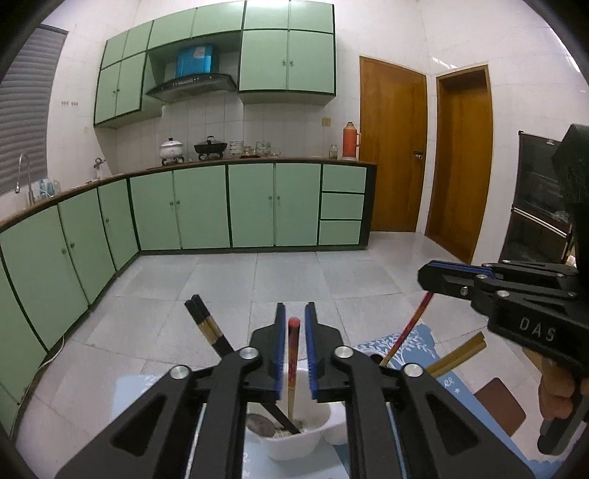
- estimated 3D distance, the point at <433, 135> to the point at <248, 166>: 2.13 m
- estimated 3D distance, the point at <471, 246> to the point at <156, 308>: 2.78 m
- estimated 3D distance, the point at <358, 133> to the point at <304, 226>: 1.19 m
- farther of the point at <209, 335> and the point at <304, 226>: the point at <304, 226>
